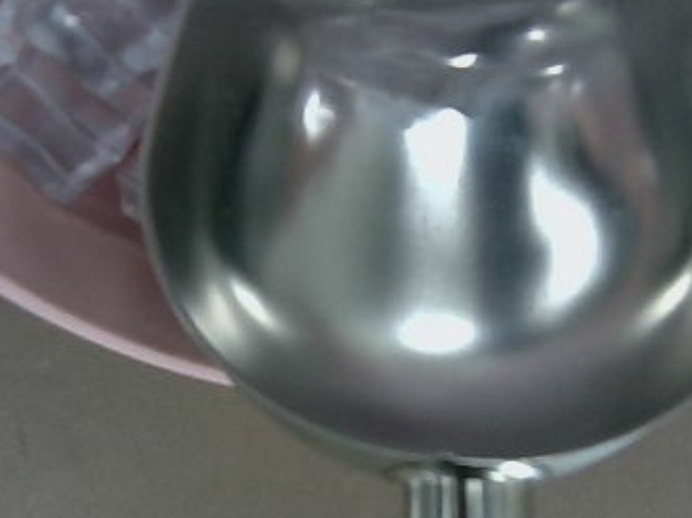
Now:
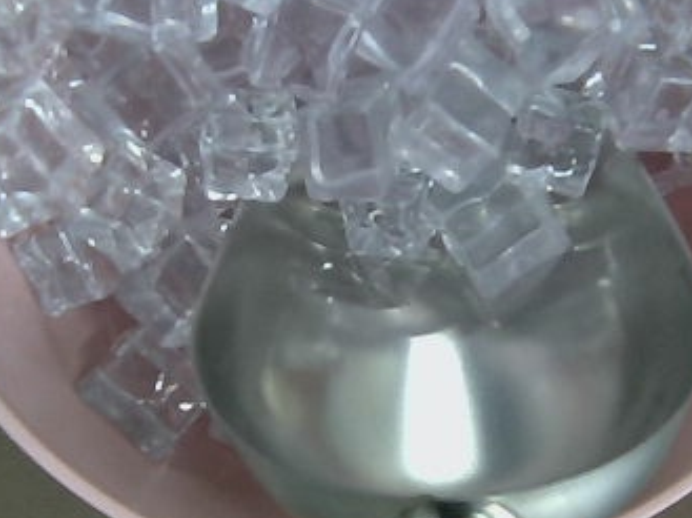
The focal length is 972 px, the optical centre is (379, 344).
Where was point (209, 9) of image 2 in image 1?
out of view
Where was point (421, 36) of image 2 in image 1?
out of view
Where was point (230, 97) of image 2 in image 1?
out of view
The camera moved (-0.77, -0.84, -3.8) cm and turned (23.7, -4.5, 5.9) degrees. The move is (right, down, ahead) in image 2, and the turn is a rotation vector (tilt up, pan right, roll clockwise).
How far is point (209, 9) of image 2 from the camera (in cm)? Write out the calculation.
In image 1: out of view, so can't triangulate
Estimated depth: about 20.2 cm
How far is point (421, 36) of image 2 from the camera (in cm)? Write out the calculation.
In image 1: out of view, so can't triangulate
Estimated depth: about 19.8 cm
